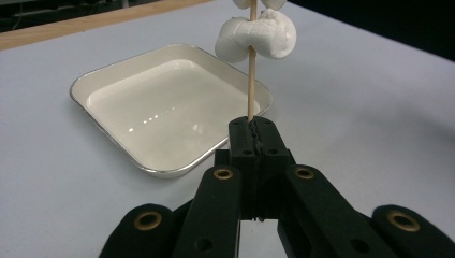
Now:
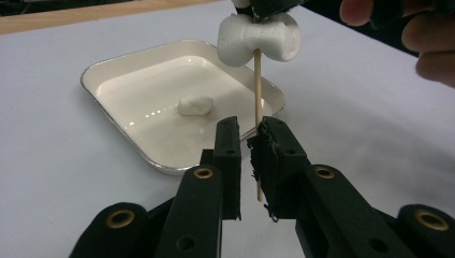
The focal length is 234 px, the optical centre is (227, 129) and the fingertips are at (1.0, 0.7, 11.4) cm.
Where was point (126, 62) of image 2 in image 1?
[114, 71]
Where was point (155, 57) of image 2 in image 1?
[143, 64]
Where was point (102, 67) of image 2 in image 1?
[91, 77]
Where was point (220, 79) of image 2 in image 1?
[209, 80]
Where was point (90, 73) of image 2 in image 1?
[79, 84]
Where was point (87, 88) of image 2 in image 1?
[76, 100]
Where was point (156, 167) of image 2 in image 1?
[147, 172]
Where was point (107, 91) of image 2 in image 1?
[97, 101]
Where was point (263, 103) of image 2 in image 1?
[255, 103]
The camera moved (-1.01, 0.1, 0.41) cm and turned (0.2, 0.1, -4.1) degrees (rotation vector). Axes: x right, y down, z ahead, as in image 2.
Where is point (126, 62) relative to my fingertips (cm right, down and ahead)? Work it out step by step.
In image 1: (114, 71)
Lens distortion: small
With the camera's turn undone = (114, 71) rotated by (-0.2, -0.1, 4.1) degrees = (118, 64)
Disparity in x = 118 - 126 = -8 px, too small to triangulate
Depth ≈ 23.9 cm
Right of the camera ≈ -10.5 cm
Down from the camera ≈ -6.8 cm
From the fingertips = (right, down, depth) - fingertips = (-10.5, -6.8, 23.9) - (1.0, 0.7, 11.4) = (-11.5, -7.5, 12.5) cm
If I closed now, would that point be between the fingertips? no
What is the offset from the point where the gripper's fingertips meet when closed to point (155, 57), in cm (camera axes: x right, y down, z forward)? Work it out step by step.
In image 1: (143, 64)
Lens distortion: small
With the camera's turn undone = (143, 64) rotated by (-0.2, -0.1, 4.1) degrees = (147, 59)
Disparity in x = 147 - 155 = -8 px, too small to triangulate
Depth ≈ 25.8 cm
Right of the camera ≈ -8.1 cm
Down from the camera ≈ -8.0 cm
From the fingertips = (right, down, depth) - fingertips = (-8.1, -8.0, 25.8) - (1.0, 0.7, 11.4) = (-9.1, -8.7, 14.4) cm
If I closed now, would that point be between the fingertips? no
